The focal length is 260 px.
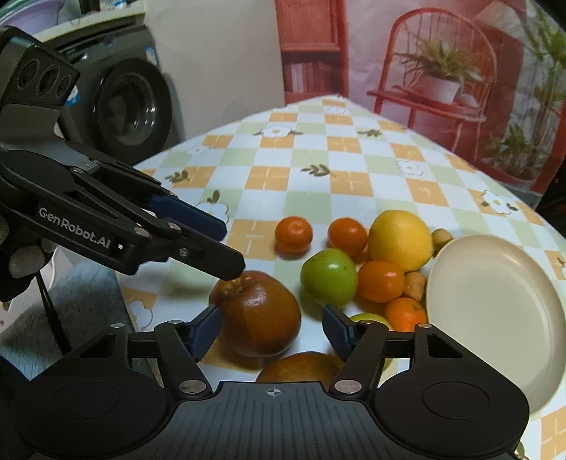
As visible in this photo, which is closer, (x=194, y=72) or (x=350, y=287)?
(x=350, y=287)

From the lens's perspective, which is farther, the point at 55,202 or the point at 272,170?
the point at 272,170

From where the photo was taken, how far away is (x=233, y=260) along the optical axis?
0.482 ft

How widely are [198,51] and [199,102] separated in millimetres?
268

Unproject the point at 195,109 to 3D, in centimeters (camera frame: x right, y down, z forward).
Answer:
(-37.9, -69.0, 116.0)

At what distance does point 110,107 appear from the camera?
0.84 meters

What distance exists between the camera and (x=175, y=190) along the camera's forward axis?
0.35 meters

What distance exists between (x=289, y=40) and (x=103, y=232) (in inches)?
32.55

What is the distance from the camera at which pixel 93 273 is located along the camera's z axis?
264mm

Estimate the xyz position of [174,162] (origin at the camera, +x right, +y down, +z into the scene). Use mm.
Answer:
(-160, -140, 402)

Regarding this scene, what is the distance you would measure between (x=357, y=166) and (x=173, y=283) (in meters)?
0.29

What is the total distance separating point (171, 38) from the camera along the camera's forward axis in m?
0.87

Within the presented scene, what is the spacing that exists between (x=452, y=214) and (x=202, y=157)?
1.240 feet

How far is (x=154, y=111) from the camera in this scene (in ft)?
3.29

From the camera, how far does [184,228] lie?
0.13m

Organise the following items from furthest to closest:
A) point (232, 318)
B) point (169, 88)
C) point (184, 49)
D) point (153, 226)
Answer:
point (169, 88)
point (184, 49)
point (232, 318)
point (153, 226)

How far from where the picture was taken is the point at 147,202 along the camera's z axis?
17.7 cm

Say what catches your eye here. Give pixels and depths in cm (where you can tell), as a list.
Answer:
- yellow citrus (402, 240): 20.1 cm
- green apple (329, 278): 19.2 cm
- red-brown apple (260, 315): 15.8 cm
- cream plate (495, 311)
